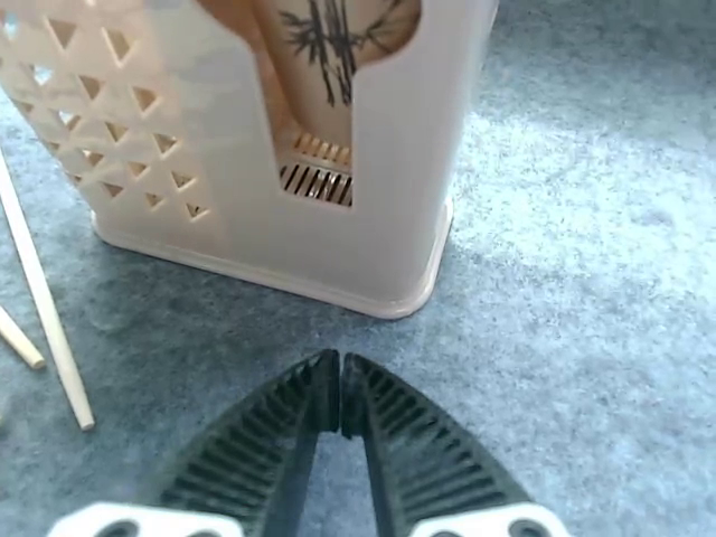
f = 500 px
**Question:** Does pixel 387,448 appear deeper in the image than the basket at pixel 369,190? Yes or no?
**Answer:** no

**Question:** How far away does pixel 215,33 sit from the point where this was shot, in centimetres? Just the number.
**Answer:** 10.7

**Question:** Depth comparison between pixel 601,429 and pixel 321,137: which is farther?
**Answer:** pixel 601,429

**Question:** Which would the camera see as farther away: pixel 346,501 or pixel 175,103?
**Answer:** pixel 346,501

